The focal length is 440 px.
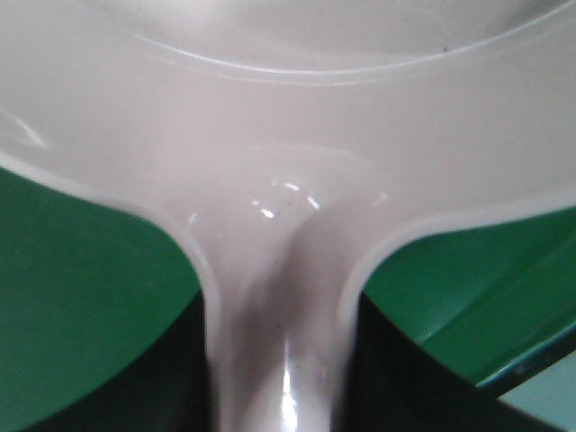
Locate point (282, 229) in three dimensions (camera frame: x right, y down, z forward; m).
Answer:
(0.002, 0.008, 0.109)

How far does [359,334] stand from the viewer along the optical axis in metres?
0.09

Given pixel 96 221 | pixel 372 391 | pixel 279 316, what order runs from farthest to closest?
pixel 96 221, pixel 279 316, pixel 372 391

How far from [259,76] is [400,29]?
0.133 ft

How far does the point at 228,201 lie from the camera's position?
11.6 cm

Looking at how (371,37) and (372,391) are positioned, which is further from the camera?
(371,37)

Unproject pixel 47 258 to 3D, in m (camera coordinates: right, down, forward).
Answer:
(-0.108, 0.030, 0.212)

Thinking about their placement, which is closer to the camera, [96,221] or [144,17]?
[144,17]

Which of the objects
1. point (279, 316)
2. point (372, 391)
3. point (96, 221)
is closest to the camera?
point (372, 391)

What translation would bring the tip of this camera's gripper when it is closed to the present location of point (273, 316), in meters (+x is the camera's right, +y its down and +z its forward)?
(-0.001, -0.004, -0.023)

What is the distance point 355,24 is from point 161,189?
0.07m

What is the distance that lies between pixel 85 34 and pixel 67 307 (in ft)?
0.55

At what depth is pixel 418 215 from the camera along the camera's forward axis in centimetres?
11.8

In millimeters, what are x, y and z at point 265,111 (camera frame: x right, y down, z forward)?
(-3, -24, 126)

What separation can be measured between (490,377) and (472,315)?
1.50 inches

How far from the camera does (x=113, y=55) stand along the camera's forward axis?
0.391ft

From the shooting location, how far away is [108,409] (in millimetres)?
63

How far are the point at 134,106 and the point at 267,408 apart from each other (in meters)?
0.08

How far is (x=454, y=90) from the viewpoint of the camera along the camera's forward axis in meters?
0.12

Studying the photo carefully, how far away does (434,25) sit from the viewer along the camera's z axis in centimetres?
11.2

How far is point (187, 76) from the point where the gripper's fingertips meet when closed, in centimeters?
7.0

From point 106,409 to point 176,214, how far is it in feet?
0.22

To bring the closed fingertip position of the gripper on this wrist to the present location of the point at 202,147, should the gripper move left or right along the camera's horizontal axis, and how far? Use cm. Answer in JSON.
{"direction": "left", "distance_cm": 2.0}

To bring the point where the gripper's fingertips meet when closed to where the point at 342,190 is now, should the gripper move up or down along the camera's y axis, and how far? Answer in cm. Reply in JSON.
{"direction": "up", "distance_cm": 3.1}

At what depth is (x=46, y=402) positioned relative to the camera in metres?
0.31

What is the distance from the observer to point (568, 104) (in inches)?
4.31
